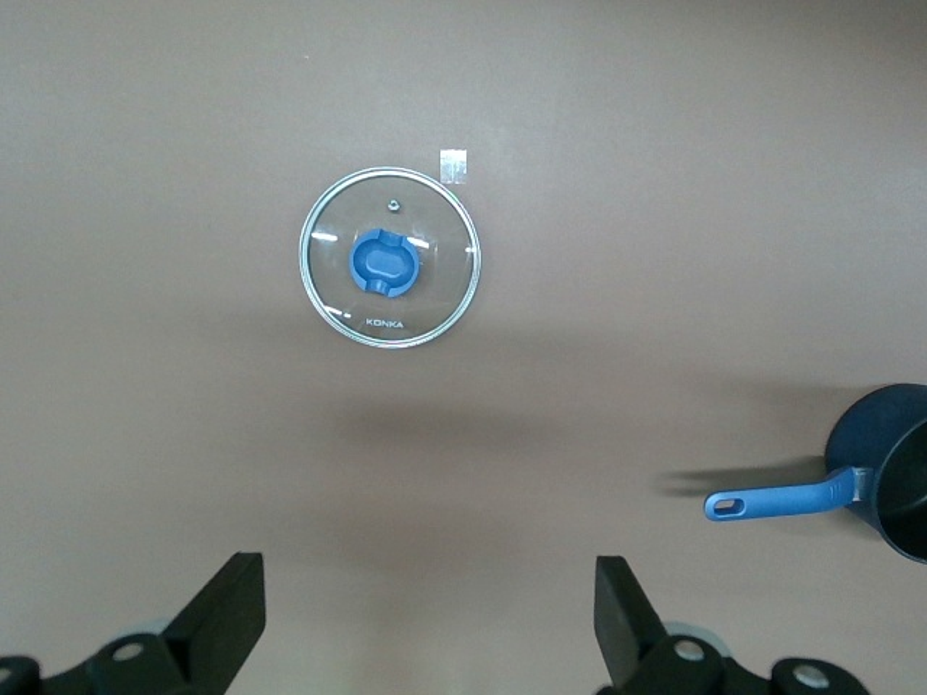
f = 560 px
distance from camera to the blue knob at <384, 257> ... 0.484 m.
the blue knob at <384, 257> left or right of hand ... Left.
the handle at <761, 503> forward distance from tips along the gripper's axis ... 0.333 m.
in-hand camera vertical offset from the gripper's centerline to the blue knob at <384, 257> ... Up by 0.117 m.
end effector lateral offset to the handle at <761, 503> ... Right by 0.275 m.
